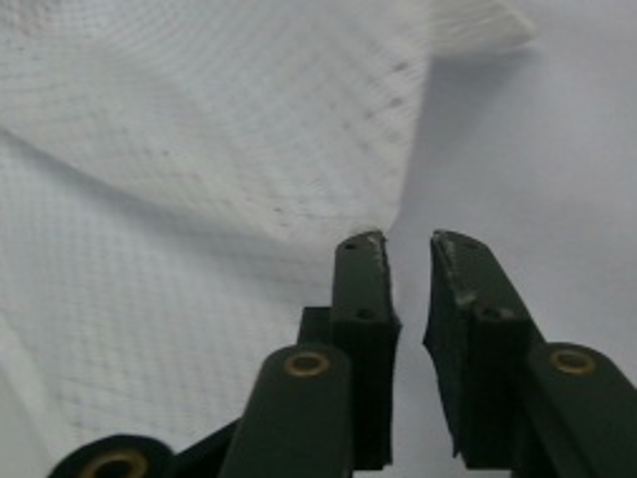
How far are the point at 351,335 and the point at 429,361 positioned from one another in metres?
0.074

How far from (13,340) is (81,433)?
5.0 centimetres

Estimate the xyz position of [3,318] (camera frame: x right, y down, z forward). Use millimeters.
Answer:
(-113, 29, 210)

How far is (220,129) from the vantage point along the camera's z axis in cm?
18.0

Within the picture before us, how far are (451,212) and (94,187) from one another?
124 millimetres

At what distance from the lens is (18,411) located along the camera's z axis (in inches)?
8.22

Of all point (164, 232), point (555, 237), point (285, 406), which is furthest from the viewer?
point (164, 232)

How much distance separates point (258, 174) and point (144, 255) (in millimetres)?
50

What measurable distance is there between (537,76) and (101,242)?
0.497 feet

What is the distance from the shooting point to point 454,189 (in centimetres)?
15.8

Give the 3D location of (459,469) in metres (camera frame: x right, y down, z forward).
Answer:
(0.035, 0.057, 0.130)

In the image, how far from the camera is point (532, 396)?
6.6 cm

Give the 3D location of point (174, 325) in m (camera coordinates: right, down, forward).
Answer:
(-0.044, 0.027, 0.173)

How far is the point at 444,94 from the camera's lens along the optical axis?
0.562ft

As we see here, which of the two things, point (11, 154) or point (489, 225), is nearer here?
point (489, 225)

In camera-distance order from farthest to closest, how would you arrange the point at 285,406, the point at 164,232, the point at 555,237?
the point at 164,232 > the point at 555,237 > the point at 285,406

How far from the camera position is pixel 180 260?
0.179 meters

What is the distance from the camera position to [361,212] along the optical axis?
0.463 ft

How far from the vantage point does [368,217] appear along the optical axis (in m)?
0.139

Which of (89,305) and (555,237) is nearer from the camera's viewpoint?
(555,237)

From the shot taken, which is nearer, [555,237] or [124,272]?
[555,237]

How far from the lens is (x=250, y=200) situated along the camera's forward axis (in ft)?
0.537

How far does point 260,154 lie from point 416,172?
0.048 metres
